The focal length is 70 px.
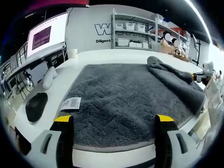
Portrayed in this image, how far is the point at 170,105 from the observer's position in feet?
0.41

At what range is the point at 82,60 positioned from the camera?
45.9 cm

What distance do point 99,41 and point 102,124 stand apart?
2843mm

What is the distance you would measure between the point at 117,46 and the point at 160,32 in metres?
2.32

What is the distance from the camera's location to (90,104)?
0.14 m

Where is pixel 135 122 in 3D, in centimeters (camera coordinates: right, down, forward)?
(3.6, 6.2, 10.5)

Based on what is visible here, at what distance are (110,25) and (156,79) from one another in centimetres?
286.1

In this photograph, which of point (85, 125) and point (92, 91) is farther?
point (92, 91)

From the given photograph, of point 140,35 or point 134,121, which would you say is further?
point 140,35

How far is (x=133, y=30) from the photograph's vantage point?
1.77 metres

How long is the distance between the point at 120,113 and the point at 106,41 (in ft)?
9.30

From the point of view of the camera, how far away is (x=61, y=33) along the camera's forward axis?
0.26 metres

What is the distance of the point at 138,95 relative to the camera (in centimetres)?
15.9

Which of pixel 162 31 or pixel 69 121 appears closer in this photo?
pixel 69 121

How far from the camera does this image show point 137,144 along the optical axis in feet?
0.24

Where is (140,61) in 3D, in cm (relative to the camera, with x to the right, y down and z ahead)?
(16.2, -13.3, 41.2)

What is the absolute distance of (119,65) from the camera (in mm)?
329
